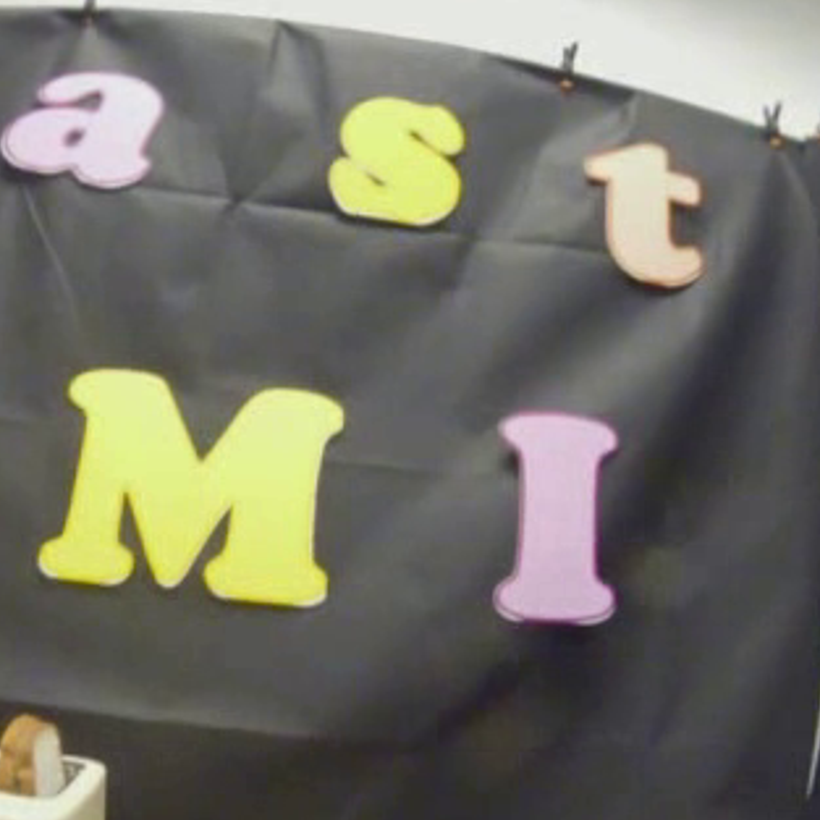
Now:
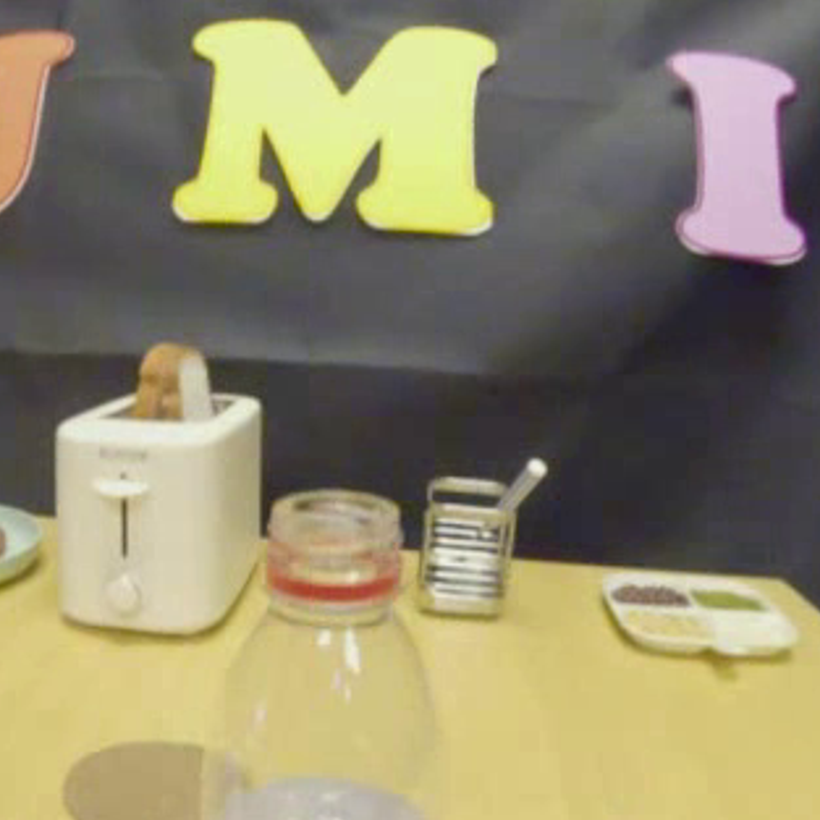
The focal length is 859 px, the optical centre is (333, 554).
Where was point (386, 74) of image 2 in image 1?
[241, 441]
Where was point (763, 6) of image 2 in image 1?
[603, 343]
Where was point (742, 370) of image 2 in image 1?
[554, 715]
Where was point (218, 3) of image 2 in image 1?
[96, 346]
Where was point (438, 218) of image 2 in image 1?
[277, 591]
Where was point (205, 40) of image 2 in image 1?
[80, 387]
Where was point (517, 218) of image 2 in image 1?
[349, 591]
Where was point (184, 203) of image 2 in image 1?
[49, 559]
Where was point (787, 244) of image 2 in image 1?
[596, 606]
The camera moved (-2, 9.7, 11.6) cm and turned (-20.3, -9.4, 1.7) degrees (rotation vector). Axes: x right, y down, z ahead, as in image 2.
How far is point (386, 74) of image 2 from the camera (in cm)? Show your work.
Same point in image 1: (241, 441)
Lens distortion: too large to triangulate
Estimated depth ~ 83.0 cm
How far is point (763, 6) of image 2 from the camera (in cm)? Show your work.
Same point in image 1: (603, 343)
Lens distortion: too large to triangulate
Estimated depth ~ 75.1 cm
